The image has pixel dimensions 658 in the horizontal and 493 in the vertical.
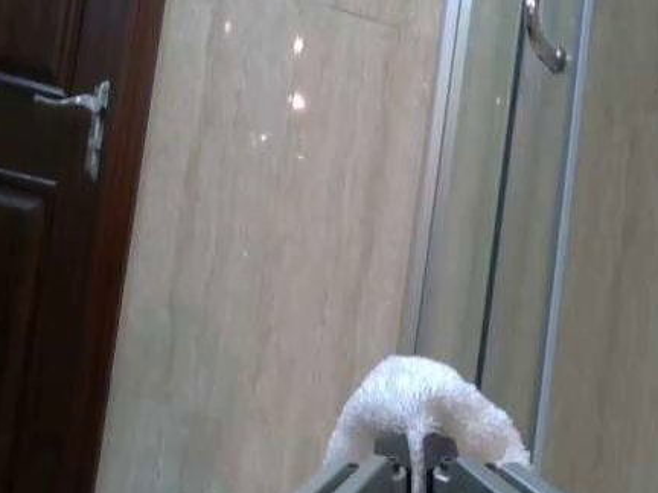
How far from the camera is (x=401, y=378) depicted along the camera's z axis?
19.6 centimetres

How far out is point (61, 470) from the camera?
85.5cm

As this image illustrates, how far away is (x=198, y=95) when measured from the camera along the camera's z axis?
90.9cm

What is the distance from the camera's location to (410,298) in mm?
849

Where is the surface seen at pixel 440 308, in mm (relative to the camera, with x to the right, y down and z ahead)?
(202, 83, 871)

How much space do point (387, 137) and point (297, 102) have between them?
16.7 cm

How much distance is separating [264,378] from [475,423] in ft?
2.365

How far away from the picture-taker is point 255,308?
882 millimetres

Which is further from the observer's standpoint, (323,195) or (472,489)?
(323,195)

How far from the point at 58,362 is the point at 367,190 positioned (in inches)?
24.38

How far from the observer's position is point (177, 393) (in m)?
0.870

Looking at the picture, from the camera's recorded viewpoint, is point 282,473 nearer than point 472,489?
No

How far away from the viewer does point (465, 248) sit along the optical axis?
89.9 cm

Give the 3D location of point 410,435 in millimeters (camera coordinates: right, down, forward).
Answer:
(31, 53, 182)

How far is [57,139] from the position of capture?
99.7 cm

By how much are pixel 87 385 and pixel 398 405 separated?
0.794 m

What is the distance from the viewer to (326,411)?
0.870m

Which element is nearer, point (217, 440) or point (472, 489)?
point (472, 489)

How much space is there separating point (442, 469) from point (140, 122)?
83.0 centimetres

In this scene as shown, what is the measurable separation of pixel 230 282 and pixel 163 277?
111 mm

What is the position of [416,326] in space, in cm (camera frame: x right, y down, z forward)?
(15.1, 10.3, 83.4)
